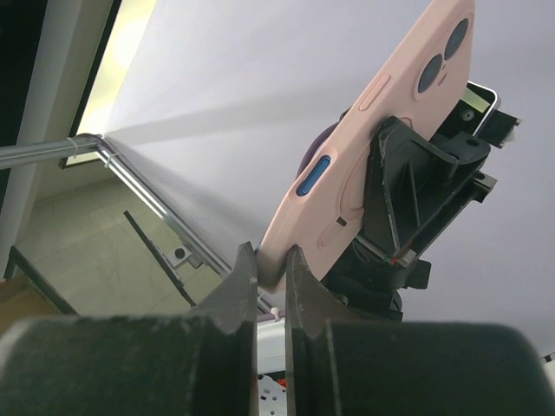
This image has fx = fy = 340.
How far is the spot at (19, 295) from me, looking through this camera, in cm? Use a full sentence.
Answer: The range from the camera to the spot at (19, 295) is 249.6 cm.
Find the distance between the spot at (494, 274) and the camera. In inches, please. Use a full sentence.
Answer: Along the camera's viewing axis, the spot at (494, 274) is 22.5 in out.
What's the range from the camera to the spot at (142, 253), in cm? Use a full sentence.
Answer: The distance from the camera to the spot at (142, 253) is 310.8 cm.
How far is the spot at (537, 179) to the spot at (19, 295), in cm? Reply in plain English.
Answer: Straight-line distance, the spot at (537, 179) to the spot at (19, 295): 312.9 cm.
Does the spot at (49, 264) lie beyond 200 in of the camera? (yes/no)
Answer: no
